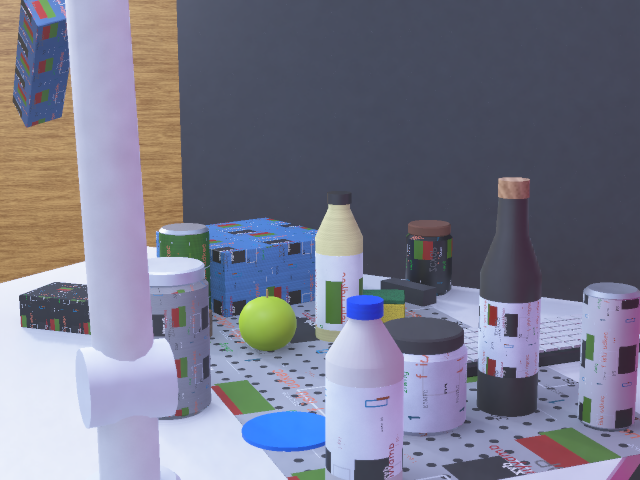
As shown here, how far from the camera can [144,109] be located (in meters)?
3.371

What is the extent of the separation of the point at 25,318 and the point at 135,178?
0.638 meters

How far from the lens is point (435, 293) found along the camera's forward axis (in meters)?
1.417

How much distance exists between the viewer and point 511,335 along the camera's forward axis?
3.200 feet

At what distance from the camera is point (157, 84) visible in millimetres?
3365

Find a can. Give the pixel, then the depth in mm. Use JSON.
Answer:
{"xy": [609, 356], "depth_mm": 935}

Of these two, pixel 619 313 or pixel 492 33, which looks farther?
pixel 492 33

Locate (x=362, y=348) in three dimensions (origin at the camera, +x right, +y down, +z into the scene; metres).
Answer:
(0.034, 0.086, 0.800)

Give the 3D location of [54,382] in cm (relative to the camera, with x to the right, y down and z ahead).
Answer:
(-28.9, 15.5, 109.8)

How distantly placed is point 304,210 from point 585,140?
519mm

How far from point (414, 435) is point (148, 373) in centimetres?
31.2

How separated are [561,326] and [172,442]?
21.23 inches

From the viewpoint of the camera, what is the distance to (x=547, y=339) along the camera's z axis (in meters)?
1.189

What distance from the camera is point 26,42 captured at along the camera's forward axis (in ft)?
3.442

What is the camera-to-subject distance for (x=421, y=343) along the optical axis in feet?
3.030

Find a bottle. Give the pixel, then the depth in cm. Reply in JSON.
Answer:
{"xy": [364, 397], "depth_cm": 79.8}

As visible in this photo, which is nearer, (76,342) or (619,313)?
(619,313)

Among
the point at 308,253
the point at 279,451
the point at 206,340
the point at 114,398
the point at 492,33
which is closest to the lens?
the point at 114,398

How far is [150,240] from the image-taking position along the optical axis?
3.458m
